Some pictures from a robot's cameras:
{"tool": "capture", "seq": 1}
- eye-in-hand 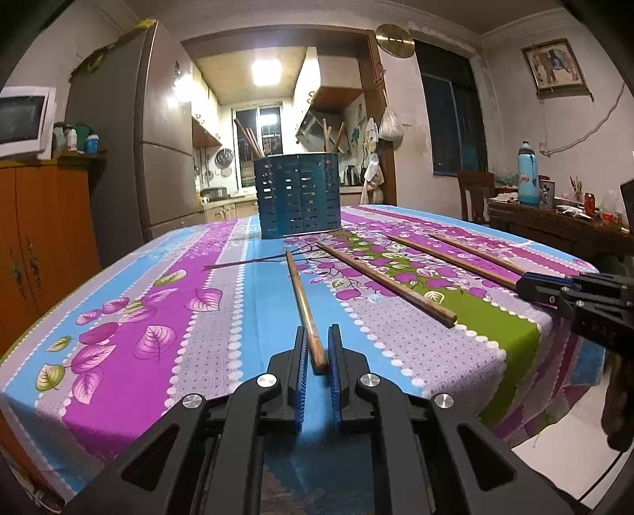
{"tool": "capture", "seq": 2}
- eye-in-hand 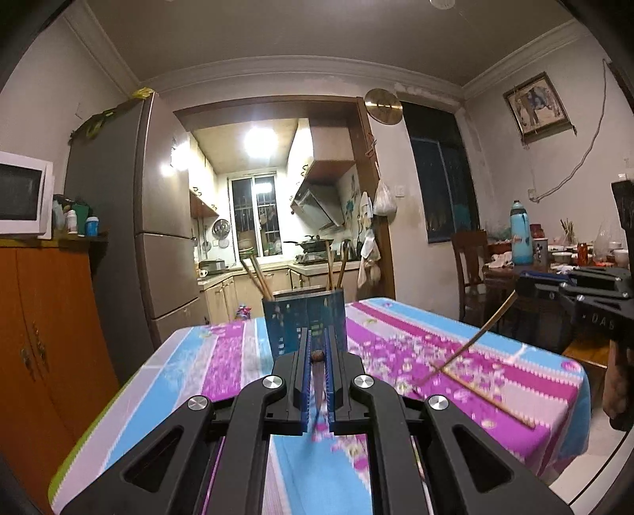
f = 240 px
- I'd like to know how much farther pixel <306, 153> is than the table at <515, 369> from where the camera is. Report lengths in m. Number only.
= 1.793
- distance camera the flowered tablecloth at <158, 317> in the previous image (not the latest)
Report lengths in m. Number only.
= 0.168
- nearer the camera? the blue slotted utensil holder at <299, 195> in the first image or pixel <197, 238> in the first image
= blue slotted utensil holder at <299, 195> in the first image
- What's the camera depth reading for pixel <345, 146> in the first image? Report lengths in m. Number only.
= 2.256
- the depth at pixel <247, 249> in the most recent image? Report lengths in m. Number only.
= 3.712
